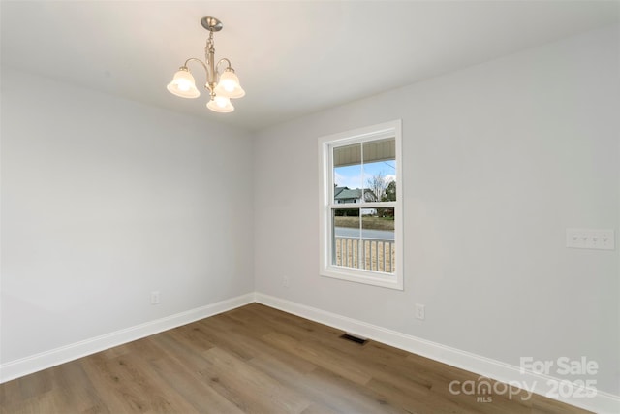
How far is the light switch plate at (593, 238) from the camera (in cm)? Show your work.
Opposite edges: (565, 238), (615, 239)
Actual size: about 32.7 cm
Apparent size = sqrt((615 - 565)^2 + (239 - 238)^2) = 50 px
Focal length: about 280 px
Depth = focal length * actual size / apparent size = 280 * 32.7 / 50 = 183.1 cm
